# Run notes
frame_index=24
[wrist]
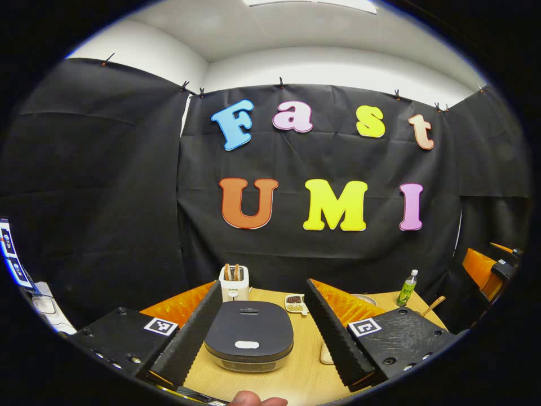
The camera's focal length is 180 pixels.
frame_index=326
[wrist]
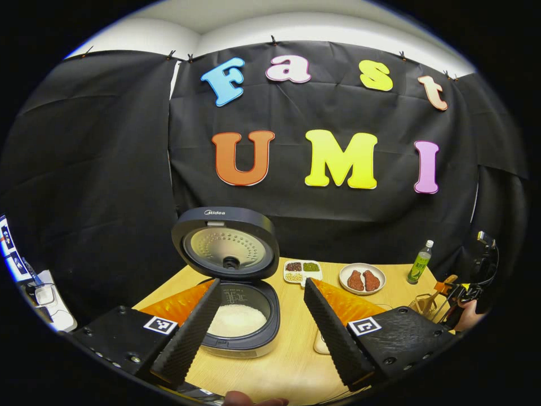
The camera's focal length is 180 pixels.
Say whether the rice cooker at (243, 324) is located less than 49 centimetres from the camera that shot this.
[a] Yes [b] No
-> a
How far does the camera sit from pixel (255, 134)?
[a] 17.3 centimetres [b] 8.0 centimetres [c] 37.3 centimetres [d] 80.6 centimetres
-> d
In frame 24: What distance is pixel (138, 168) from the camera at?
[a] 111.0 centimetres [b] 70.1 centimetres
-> b
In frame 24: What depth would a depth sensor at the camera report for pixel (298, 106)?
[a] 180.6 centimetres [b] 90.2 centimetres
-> b
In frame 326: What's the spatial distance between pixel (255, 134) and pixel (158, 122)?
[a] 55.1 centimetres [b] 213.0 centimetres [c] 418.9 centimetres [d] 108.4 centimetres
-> a
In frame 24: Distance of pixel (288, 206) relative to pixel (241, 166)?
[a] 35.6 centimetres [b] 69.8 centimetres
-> a
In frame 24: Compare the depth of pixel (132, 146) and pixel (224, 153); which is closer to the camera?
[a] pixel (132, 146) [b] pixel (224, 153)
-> a
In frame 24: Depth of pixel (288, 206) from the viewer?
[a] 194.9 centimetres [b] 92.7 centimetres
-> b
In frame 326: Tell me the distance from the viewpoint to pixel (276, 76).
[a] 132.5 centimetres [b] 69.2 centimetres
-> b
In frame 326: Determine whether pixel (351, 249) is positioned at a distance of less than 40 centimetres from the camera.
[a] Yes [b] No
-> b
